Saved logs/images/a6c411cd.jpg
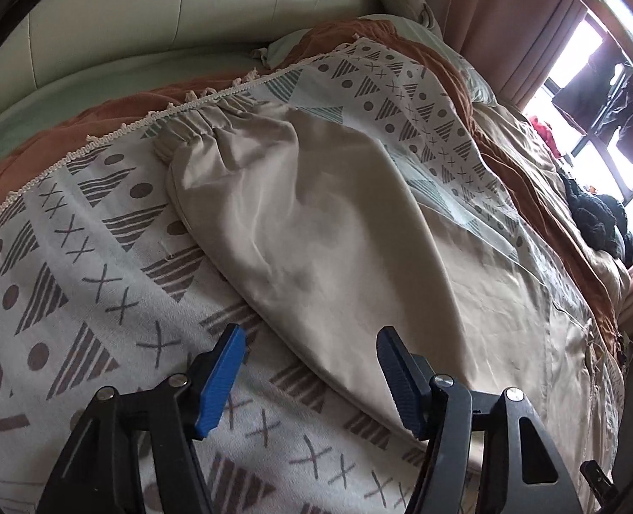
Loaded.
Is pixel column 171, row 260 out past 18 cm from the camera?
No.

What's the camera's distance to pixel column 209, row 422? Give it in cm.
Approx. 6.2 cm.

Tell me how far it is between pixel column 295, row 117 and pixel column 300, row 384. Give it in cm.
Approx. 22.9 cm.

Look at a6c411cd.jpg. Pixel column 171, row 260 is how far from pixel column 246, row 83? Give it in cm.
Approx. 23.3 cm.

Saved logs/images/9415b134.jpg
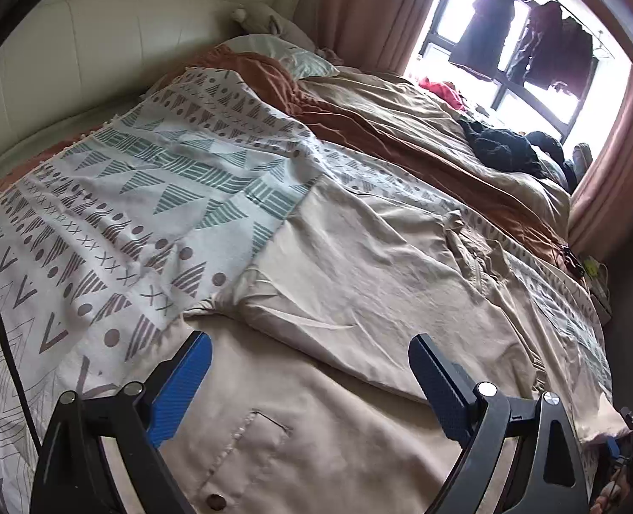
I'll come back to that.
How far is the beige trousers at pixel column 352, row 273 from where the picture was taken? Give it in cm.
Approx. 30.4 cm.

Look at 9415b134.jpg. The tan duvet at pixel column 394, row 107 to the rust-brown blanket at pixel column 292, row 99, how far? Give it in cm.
Approx. 46.8 cm.

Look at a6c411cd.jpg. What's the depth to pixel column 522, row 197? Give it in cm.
Approx. 43.2 cm.

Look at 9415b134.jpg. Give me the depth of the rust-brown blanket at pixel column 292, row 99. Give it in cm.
Approx. 61.1 cm.

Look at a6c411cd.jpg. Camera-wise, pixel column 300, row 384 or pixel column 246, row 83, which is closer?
Pixel column 300, row 384.

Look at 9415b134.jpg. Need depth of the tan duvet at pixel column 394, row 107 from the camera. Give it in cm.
Approx. 86.0 cm.

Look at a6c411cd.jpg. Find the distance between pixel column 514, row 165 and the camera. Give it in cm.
Approx. 45.0 cm.

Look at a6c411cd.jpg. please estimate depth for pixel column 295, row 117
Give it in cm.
Approx. 23.0 cm.

